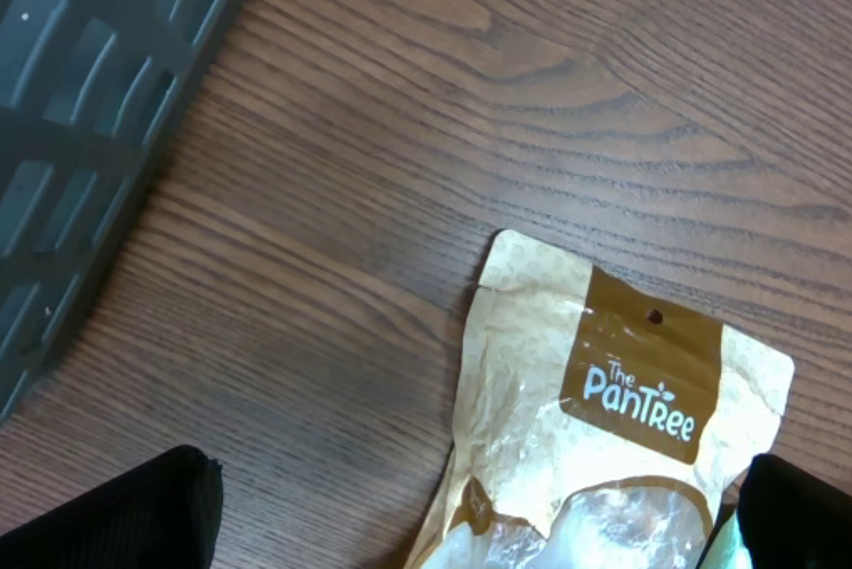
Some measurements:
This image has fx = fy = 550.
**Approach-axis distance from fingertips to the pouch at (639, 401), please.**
0.103 m.

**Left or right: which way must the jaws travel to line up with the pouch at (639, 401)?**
Right.

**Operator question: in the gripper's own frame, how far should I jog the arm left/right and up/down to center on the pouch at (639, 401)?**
Right: 0.067 m, down: 0.064 m.

